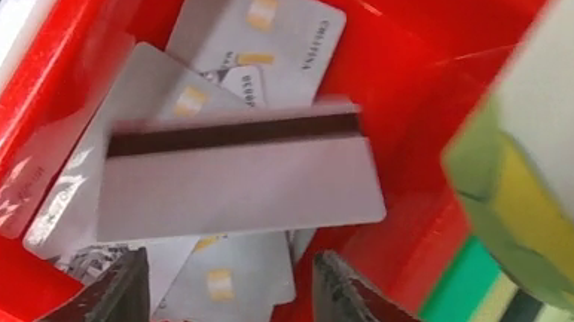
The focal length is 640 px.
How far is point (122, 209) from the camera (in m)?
0.202
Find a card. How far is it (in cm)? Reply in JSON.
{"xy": [250, 24], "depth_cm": 22.0}
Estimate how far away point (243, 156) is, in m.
0.206
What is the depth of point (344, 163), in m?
0.200
